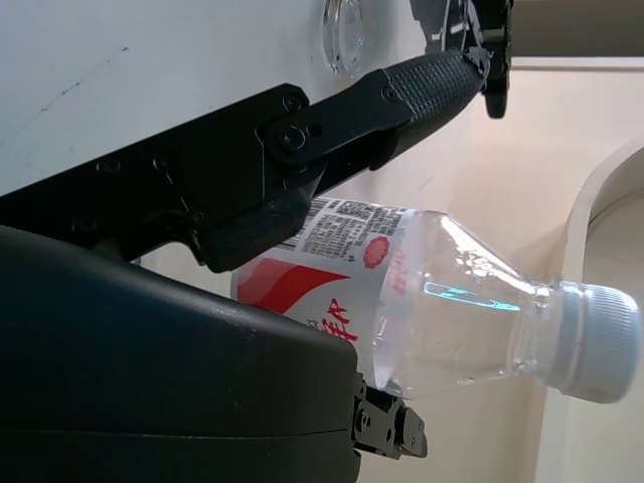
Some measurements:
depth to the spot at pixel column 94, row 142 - 5.8 inches
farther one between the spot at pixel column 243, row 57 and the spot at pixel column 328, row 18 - the spot at pixel column 328, row 18
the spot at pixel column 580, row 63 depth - 39.6 inches
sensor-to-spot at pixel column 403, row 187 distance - 21.1 inches
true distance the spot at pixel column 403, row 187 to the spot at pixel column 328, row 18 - 11.7 inches
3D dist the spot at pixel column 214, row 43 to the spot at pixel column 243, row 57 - 0.9 inches
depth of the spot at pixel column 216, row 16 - 7.3 inches
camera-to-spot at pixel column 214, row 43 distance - 7.5 inches
